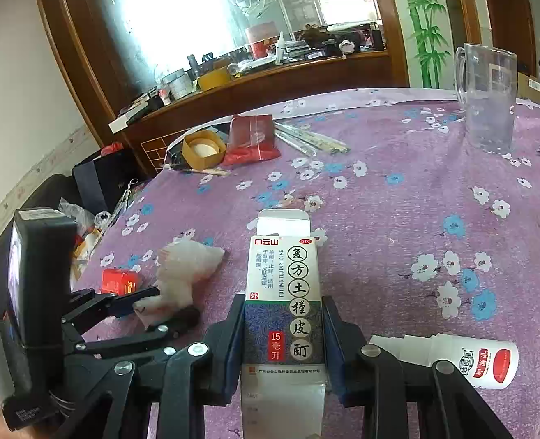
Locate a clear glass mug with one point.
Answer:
[487,100]

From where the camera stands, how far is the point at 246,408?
3.08 inches

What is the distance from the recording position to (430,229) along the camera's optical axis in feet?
0.63

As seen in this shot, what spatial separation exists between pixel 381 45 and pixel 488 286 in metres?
0.69

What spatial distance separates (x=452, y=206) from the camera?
20.3 centimetres

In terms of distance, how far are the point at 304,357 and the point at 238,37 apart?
0.99 m

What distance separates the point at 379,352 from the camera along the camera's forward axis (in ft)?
0.23

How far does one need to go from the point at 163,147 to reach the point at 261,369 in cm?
111.0

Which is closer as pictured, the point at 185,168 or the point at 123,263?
the point at 123,263

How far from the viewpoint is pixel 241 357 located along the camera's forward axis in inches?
3.50

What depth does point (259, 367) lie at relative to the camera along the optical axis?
0.09 m

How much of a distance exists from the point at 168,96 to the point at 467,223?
3.344 ft

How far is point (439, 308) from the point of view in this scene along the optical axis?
0.14 metres

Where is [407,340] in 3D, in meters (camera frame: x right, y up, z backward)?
(0.081, -0.071, -0.121)

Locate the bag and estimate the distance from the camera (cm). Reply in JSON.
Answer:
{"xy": [181, 276], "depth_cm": 20.3}

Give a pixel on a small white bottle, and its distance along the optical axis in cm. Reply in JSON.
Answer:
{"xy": [474, 358], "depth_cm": 8.5}

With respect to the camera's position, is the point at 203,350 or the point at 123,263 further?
the point at 123,263

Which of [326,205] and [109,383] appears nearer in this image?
[109,383]

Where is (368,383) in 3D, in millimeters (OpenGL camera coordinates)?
(29, -49, -60)

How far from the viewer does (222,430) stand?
0.405 ft
